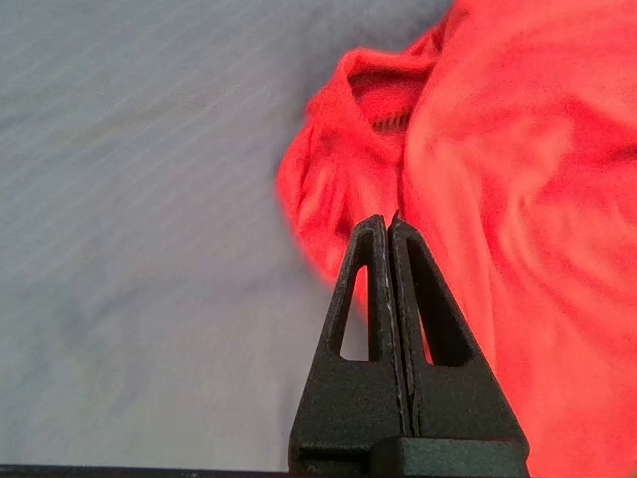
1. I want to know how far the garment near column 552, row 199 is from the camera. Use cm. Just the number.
20.7
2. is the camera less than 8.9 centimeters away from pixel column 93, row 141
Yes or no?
No
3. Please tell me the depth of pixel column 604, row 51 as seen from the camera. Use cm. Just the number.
19.8
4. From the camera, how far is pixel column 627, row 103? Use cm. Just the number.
19.8
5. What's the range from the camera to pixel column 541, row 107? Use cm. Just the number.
19.7
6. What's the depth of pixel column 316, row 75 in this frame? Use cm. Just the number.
20.1
